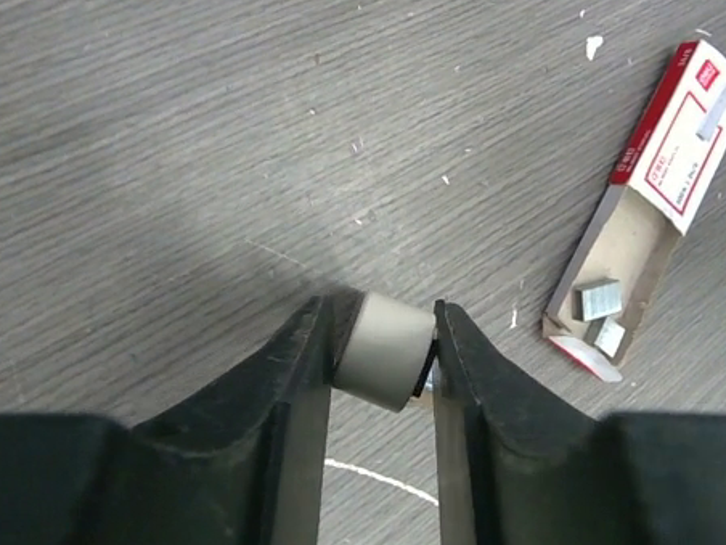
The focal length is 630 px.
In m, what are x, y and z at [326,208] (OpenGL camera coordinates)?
(-0.011, 0.020, -0.190)

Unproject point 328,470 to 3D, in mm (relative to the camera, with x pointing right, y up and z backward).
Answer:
(-11, -61, -201)

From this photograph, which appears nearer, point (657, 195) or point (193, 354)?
point (193, 354)

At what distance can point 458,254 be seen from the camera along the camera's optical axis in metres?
0.213

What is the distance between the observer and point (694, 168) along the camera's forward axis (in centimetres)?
24.3

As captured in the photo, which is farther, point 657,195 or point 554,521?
point 657,195

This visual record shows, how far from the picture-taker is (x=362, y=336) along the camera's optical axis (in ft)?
0.402

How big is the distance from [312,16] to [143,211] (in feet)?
0.242

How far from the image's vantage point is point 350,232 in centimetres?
19.4

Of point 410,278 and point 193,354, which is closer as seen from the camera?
point 193,354

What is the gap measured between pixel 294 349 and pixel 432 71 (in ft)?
0.411

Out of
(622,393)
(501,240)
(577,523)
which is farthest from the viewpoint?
(622,393)

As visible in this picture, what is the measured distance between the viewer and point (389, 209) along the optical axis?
0.199 m

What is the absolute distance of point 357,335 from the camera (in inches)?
4.83

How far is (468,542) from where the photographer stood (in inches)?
2.98

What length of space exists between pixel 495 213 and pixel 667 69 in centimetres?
9.9

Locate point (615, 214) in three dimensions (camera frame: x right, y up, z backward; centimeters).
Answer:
(9.8, 2.2, -23.9)

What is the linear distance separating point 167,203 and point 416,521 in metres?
0.134

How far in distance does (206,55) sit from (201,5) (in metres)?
0.013

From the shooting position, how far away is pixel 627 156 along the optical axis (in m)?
0.235

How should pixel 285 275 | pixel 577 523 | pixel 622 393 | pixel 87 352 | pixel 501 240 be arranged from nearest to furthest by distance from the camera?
1. pixel 577 523
2. pixel 87 352
3. pixel 285 275
4. pixel 501 240
5. pixel 622 393

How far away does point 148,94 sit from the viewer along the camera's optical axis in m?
0.164

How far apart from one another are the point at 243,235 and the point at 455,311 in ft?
0.238
